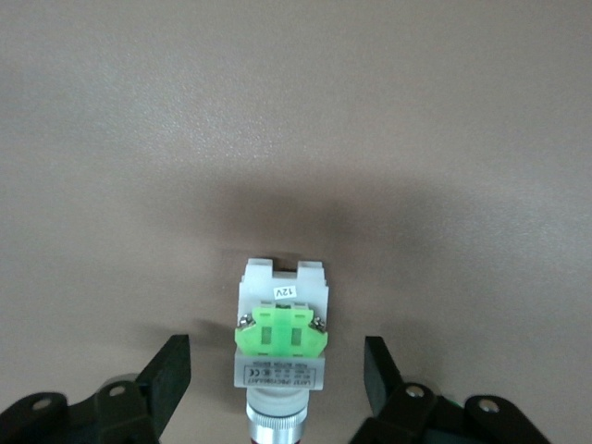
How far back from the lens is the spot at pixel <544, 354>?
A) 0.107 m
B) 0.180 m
B
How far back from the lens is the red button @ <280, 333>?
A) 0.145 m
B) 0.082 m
A
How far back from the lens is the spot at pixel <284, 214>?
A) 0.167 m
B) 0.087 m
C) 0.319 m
A
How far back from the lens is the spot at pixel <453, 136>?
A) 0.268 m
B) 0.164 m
B
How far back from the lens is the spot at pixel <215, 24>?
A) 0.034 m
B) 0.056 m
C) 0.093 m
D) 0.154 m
D
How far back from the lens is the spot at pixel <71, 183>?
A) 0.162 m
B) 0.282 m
A
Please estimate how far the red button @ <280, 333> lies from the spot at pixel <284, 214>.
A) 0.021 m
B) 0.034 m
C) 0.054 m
C
